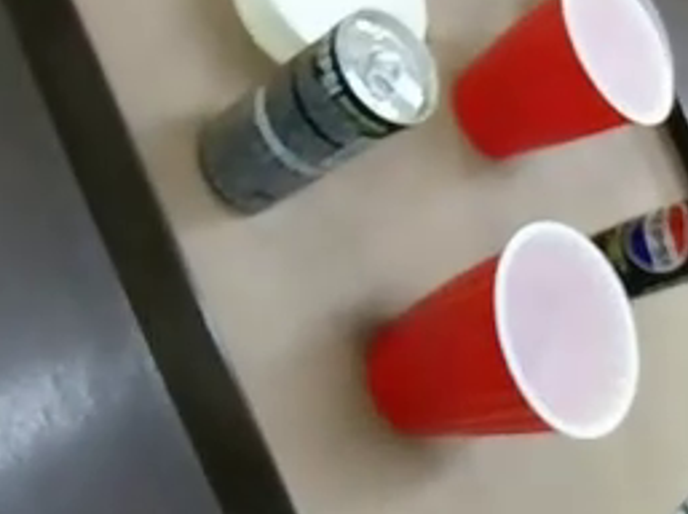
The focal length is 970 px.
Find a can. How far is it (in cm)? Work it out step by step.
Position in the image: (365, 81)
Edge pixels: (287, 62), (344, 163)
Apparent size = sqrt((344 - 287)**2 + (163 - 62)**2) = 116 px
True size ~ 4.8 cm
Depth = focal length * true size / apparent size = 970 * 4.8 / 116 = 40.1 cm
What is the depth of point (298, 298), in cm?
46.6
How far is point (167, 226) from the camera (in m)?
0.395
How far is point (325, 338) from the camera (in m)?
0.470
